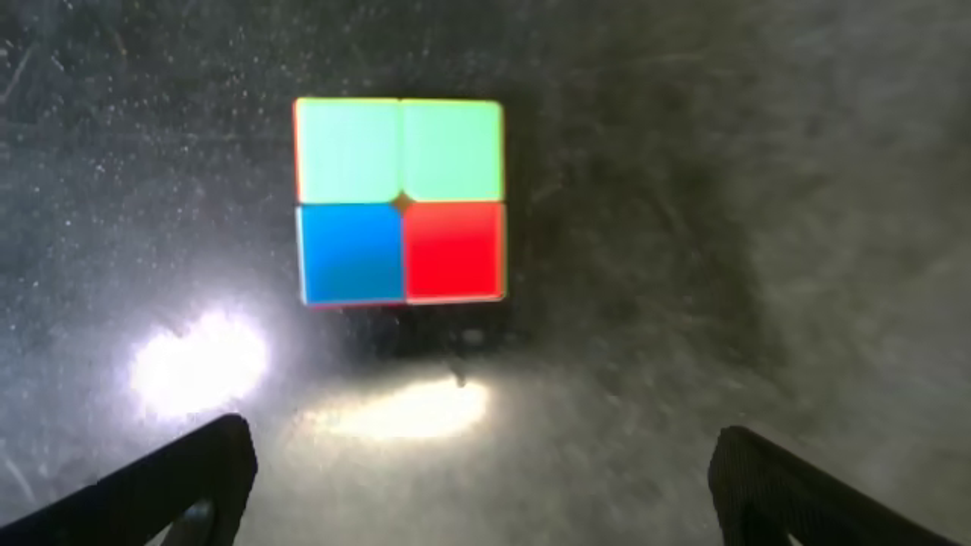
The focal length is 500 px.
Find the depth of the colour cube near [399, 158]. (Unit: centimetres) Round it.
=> 12cm.
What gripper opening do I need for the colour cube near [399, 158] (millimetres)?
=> 50mm or so.
